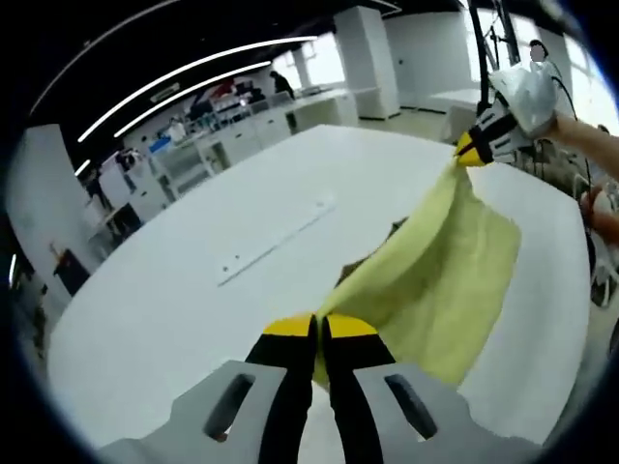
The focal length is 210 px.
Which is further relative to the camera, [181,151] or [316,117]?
[316,117]

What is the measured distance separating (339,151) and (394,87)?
414.6cm

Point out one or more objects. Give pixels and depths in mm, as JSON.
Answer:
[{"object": "white table", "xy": [193, 290], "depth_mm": 322}]

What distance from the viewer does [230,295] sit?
0.985 feet

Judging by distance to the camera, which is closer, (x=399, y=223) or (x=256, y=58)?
(x=399, y=223)

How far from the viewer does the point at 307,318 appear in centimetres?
10.4

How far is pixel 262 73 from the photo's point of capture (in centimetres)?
492.2

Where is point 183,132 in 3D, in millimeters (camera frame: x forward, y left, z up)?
(4214, 3600, 2524)

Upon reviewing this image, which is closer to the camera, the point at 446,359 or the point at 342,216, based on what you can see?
the point at 446,359

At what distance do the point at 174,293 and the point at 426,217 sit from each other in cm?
44.5

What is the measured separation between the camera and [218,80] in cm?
442.4

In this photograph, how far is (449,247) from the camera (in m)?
0.23

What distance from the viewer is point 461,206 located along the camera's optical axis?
253 millimetres

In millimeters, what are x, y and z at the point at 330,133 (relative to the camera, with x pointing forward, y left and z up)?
(822, -54, 401)

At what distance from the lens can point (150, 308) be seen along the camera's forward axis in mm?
301

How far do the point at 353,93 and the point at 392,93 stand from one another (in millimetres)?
1560

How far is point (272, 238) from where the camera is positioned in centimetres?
38.4

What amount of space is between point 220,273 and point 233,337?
0.455 feet
